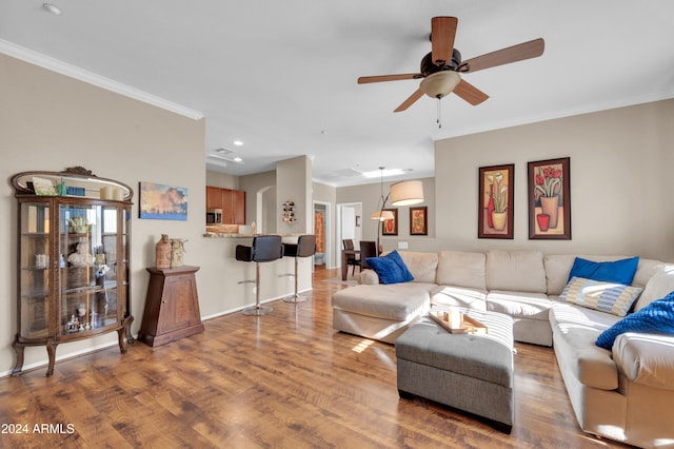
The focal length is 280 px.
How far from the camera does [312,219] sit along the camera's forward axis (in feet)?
18.7

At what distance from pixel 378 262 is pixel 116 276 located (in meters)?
2.81

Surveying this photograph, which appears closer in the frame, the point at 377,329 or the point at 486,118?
the point at 377,329

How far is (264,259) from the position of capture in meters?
3.79

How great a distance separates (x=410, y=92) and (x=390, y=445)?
3033 mm

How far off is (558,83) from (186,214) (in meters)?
4.31

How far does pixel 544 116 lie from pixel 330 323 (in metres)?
3.76

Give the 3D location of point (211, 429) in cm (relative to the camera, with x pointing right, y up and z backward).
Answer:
(-73, -119, -164)

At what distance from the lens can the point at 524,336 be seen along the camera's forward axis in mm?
2836

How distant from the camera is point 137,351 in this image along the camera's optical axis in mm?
2723

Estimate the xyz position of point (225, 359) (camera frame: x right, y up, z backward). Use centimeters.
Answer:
(-99, -120, -251)

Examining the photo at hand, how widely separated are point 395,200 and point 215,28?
7.85 feet

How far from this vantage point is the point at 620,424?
151 centimetres

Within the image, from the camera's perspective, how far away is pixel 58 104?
8.30 ft

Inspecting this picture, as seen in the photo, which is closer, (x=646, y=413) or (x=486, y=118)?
(x=646, y=413)

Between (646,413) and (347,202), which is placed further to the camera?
(347,202)

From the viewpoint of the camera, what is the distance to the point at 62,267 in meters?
2.35

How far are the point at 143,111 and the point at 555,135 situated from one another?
192 inches

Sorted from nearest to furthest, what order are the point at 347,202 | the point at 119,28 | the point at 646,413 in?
1. the point at 646,413
2. the point at 119,28
3. the point at 347,202

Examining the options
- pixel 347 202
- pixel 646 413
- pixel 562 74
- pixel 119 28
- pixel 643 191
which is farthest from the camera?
pixel 347 202

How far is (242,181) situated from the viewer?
7.31m

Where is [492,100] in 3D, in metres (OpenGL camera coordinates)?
(1.77, 1.41, -3.23)

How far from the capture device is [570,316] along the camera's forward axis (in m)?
2.36
